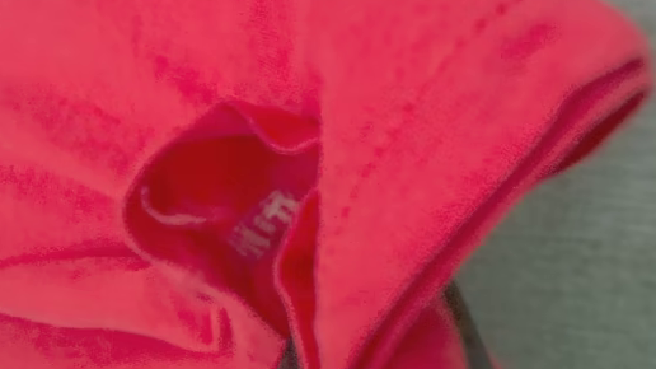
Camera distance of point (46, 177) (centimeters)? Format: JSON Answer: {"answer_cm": 16.1}
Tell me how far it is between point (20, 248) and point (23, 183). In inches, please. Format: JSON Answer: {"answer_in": 0.7}
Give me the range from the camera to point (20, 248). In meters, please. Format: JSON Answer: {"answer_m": 0.165}
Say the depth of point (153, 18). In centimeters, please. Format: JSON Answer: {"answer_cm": 13.1}
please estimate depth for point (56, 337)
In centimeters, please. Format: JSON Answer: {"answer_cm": 17.3}
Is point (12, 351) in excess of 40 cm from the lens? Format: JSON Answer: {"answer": false}
